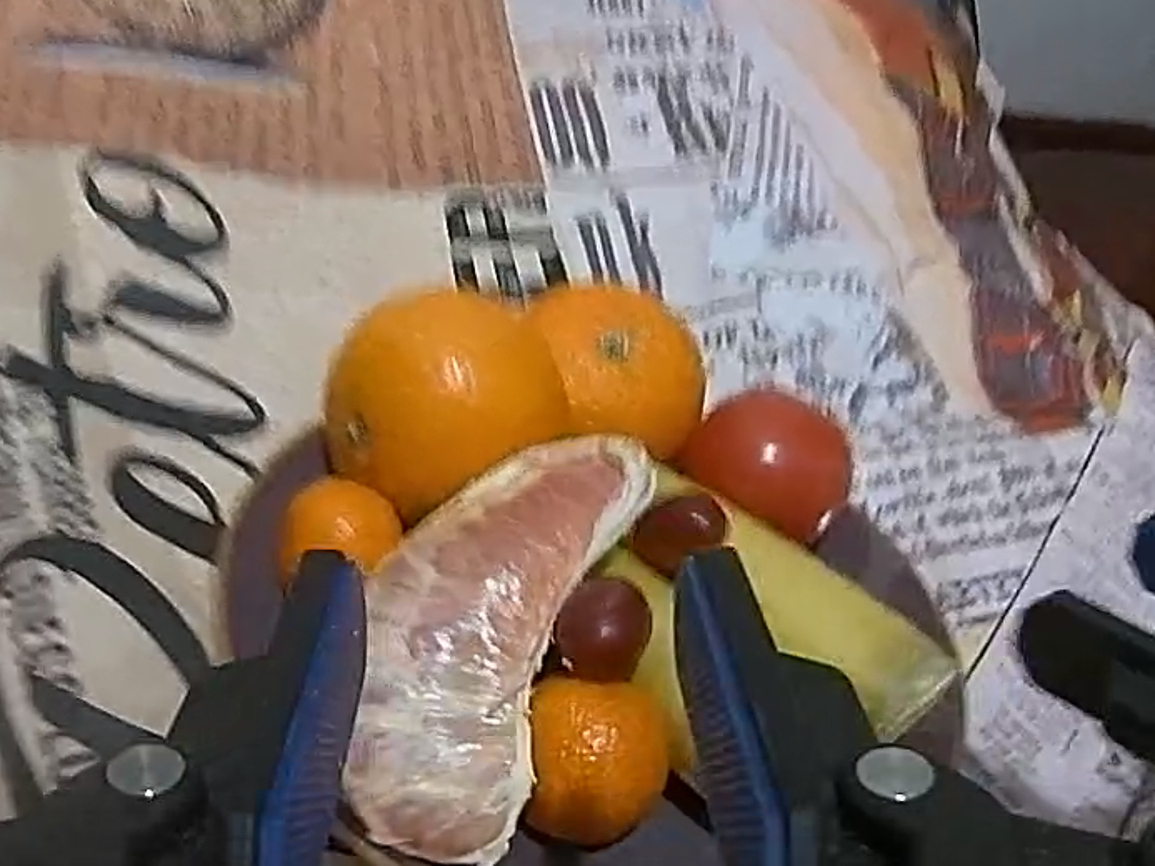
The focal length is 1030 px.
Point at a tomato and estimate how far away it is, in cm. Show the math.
Position in the image: (759, 450)
Opposite edges: (705, 415), (847, 499)
Size in the image = sqrt((847 - 705)^2 + (499 - 415)^2) = 165 px
Actual size: about 4.8 cm
Distance = focal length * actual size / size in the image = 1030 * 4.8 / 165 = 30.0 cm
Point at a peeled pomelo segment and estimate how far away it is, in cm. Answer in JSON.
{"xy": [462, 600], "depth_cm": 20.7}
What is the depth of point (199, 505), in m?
0.271
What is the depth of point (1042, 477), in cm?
32.7
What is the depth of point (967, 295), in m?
0.391
